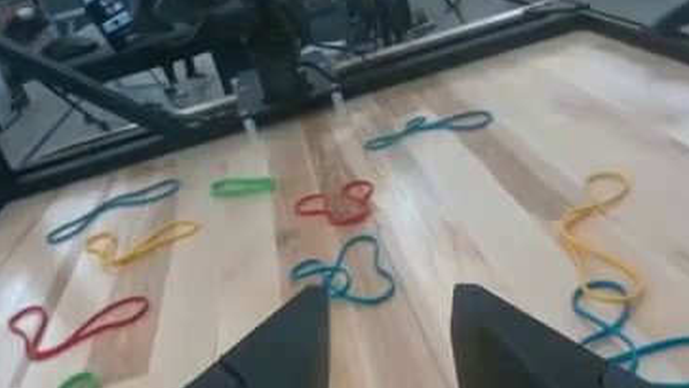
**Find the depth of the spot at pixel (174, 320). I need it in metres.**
0.414 metres

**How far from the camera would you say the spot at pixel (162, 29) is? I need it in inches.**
20.7 inches

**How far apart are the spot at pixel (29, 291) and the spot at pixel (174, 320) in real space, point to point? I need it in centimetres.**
17.4 centimetres

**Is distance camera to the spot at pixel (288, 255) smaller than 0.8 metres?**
Yes

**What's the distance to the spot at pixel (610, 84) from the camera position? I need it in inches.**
22.8 inches

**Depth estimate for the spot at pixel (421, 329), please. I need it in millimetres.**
344 millimetres

